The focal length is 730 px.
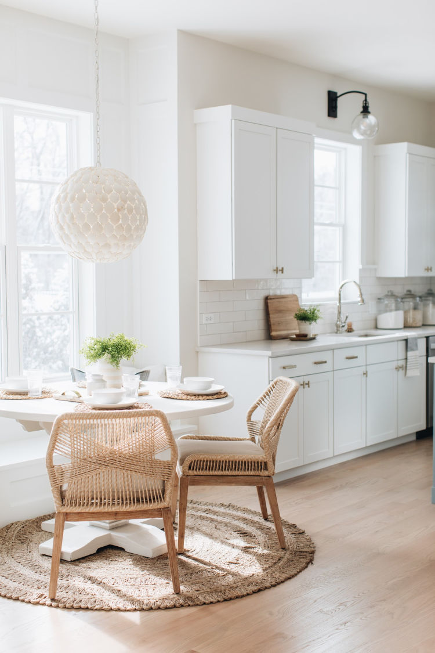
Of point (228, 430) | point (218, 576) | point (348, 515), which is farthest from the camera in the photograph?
point (228, 430)

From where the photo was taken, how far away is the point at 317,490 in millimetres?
4590

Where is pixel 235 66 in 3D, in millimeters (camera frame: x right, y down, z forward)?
(124, -1819, 5133)

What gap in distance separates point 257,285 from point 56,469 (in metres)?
2.81

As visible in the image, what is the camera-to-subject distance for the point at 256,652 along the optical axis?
2.61 metres

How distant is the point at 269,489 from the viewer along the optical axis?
3.47 metres

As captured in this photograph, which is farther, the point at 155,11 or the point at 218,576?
the point at 155,11

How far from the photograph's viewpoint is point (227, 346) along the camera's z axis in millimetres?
4918

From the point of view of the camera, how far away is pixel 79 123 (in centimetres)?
479

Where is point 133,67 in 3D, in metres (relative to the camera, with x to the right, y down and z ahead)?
(-0.57, -1.75, 4.94)

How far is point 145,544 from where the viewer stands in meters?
3.49

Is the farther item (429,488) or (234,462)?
(429,488)

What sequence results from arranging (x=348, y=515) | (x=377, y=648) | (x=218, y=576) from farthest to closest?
(x=348, y=515) → (x=218, y=576) → (x=377, y=648)

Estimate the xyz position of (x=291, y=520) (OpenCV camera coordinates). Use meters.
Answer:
(0.40, 1.06, 4.01)

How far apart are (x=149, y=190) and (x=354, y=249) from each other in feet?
7.05

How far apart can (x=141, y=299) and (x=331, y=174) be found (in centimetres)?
222

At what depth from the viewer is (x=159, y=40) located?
4816 mm

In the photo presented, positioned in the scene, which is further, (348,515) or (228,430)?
(228,430)

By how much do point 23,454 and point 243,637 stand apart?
187cm

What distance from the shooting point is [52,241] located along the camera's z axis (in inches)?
185

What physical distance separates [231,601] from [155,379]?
1.96 metres

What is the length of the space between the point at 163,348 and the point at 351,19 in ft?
7.99

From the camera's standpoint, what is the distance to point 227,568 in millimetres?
3318
